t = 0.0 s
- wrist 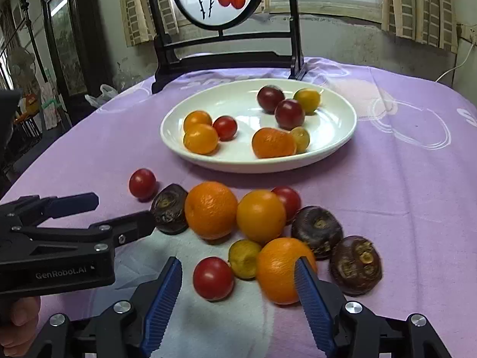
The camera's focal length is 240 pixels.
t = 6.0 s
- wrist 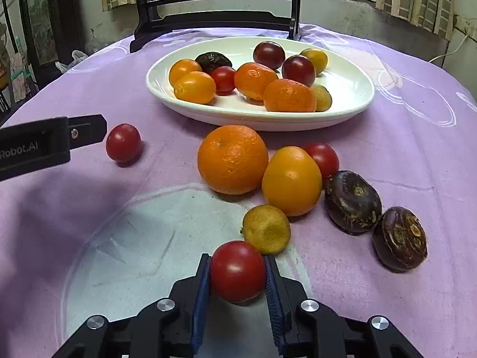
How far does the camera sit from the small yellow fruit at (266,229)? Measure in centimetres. Around 12.0 centimeters.
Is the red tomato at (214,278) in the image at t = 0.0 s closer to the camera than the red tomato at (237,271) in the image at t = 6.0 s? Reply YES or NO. NO.
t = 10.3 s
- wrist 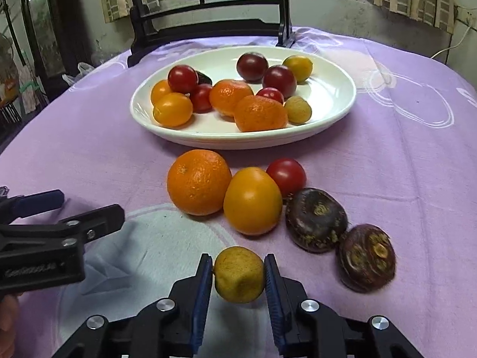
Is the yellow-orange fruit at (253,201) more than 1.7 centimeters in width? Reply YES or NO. YES.
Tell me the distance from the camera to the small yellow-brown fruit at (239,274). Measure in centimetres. Around 11.0 centimeters.
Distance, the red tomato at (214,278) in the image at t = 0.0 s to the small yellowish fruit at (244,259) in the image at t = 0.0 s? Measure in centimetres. Around 2.5 centimeters.
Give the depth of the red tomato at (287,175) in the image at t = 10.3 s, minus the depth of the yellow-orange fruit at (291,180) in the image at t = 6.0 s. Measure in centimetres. 3.0 centimeters.
